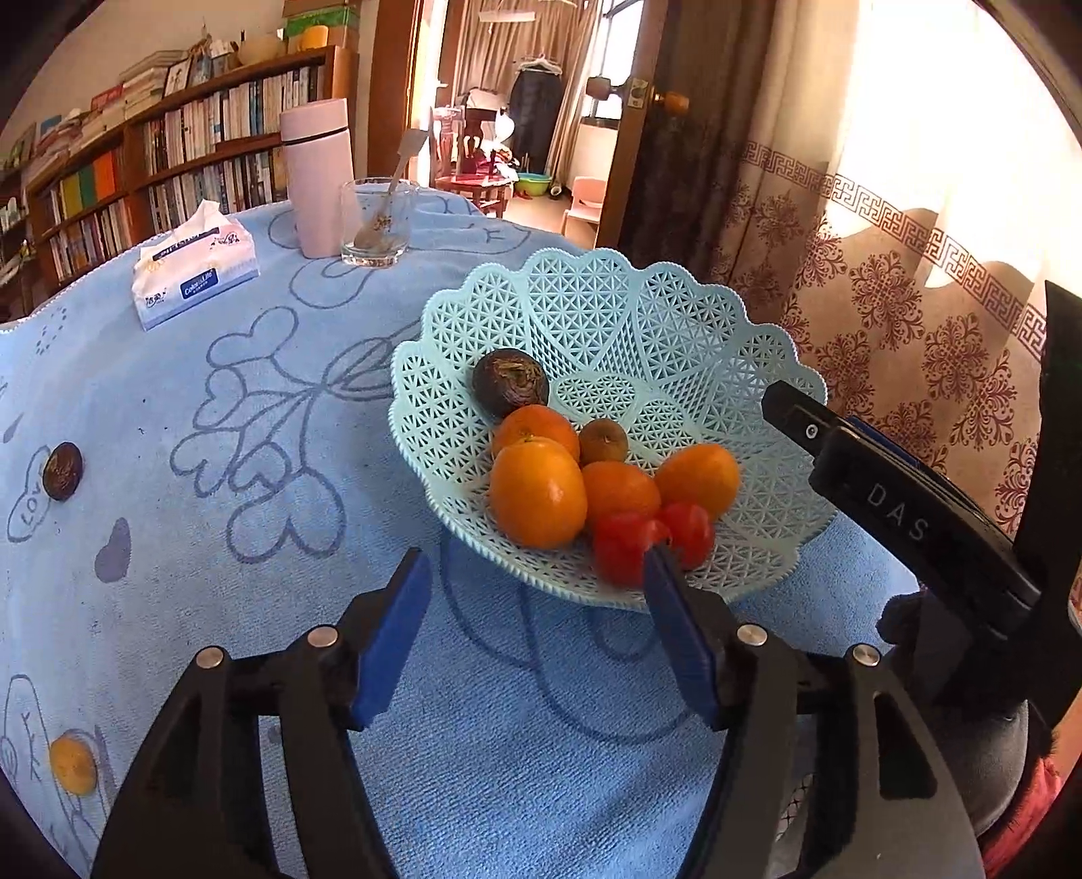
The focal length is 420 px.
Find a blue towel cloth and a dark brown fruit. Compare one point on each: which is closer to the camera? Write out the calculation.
Blue towel cloth: at (245, 492), depth ≈ 16.5 cm
Dark brown fruit: at (508, 379), depth ≈ 19.8 cm
Depths: 16.5 < 19.8
Closer: blue towel cloth
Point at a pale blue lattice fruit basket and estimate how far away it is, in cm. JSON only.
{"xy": [659, 352], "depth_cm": 24.8}
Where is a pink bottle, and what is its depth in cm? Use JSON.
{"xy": [317, 145], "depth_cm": 25.0}
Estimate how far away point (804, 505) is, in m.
0.154
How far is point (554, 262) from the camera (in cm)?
23.5
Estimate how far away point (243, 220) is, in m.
0.345
